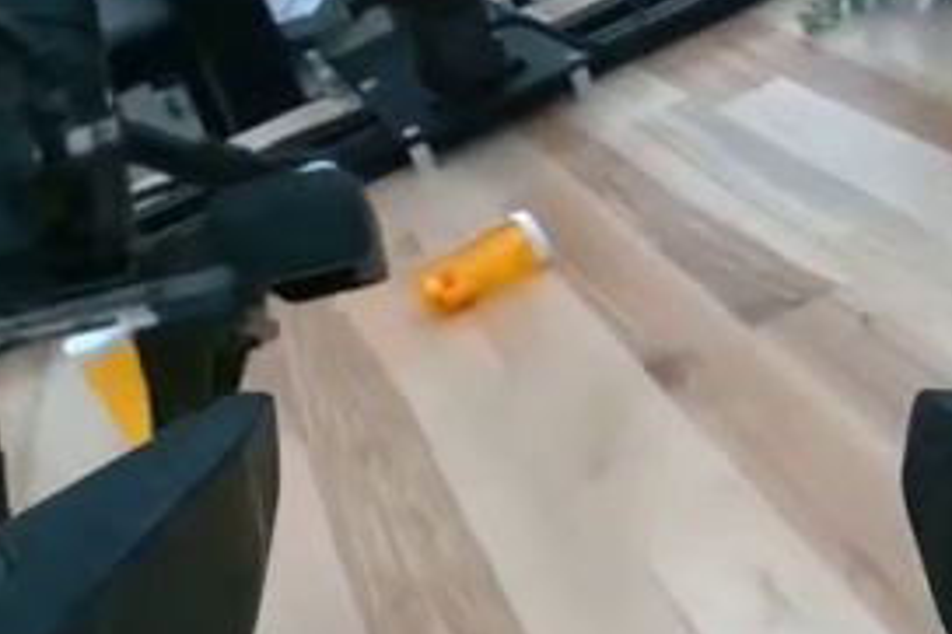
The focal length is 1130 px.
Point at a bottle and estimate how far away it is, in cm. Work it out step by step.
Position in the image: (502, 257)
Edge pixels: (429, 303), (542, 232)
Apparent size = √((542 − 429)² + (303 − 232)²) = 133 px
Physical size ≈ 6.2 cm
Depth = focal length × physical size ÷ apparent size = 1130 × 6.2 ÷ 133 = 52.7 cm
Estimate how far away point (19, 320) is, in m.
0.292
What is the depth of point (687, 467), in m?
0.389
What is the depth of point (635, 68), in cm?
70.3
